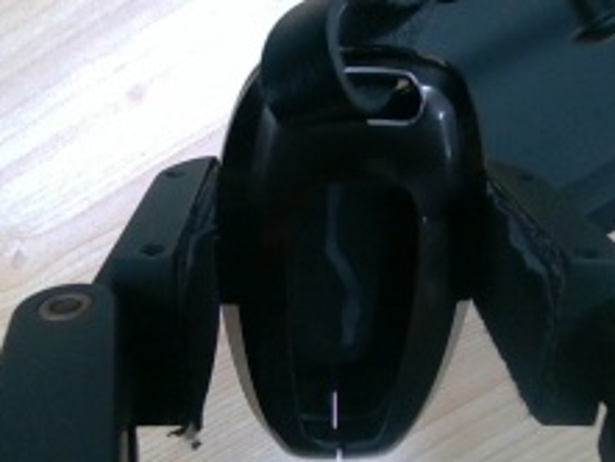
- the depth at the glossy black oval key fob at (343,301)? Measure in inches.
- Approx. 4.3 inches
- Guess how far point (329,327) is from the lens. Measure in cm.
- Approx. 11.2 centimetres
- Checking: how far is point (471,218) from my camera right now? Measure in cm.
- Approx. 10.6 centimetres
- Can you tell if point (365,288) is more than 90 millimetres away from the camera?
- Yep
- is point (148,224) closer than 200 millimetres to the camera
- Yep
